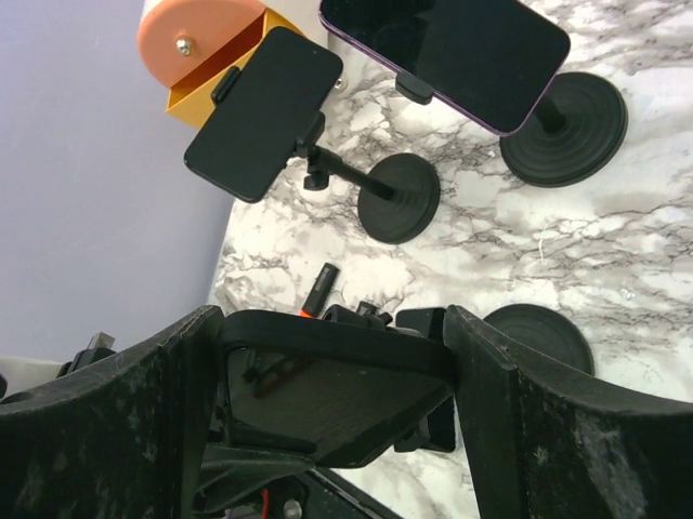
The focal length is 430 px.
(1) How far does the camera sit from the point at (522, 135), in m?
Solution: Approximately 0.418m.
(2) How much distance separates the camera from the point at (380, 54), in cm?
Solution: It's 25.9cm away.
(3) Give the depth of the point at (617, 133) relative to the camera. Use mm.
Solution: Approximately 367mm.
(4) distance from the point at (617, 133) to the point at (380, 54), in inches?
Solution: Looks like 9.5in.
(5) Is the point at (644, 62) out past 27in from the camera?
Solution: No
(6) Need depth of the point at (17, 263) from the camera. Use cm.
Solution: It's 58.6cm away.
